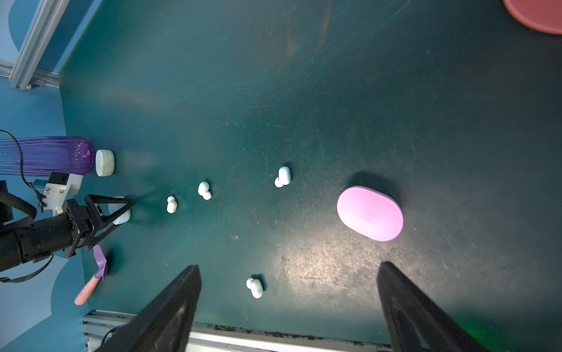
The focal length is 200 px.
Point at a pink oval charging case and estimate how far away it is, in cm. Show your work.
Pixel: (369, 213)
Edges: (361, 234), (379, 192)
Span in pixels = √((379 − 361)² + (234 − 192)²) = 46 px
Physical span ≈ 4.0 cm
Depth = focal length × physical span ÷ span in pixels = 200 × 4.0 ÷ 46 = 17.4 cm
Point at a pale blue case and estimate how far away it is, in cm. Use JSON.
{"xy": [122, 219], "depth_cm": 42.9}
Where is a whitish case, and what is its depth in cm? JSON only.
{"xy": [104, 162], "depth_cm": 46.0}
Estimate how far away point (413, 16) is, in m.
0.187
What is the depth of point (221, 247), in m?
0.312
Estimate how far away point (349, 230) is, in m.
0.218
